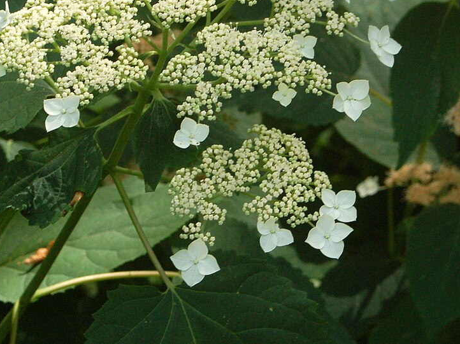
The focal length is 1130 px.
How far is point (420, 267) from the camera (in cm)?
45.5
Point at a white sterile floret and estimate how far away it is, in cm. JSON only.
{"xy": [195, 262], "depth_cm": 33.1}
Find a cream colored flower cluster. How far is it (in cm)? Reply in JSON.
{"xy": [253, 175], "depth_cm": 32.6}
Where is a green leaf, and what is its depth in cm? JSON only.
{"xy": [83, 243], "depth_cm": 42.9}
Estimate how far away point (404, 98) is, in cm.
45.2
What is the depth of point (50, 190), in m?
0.333
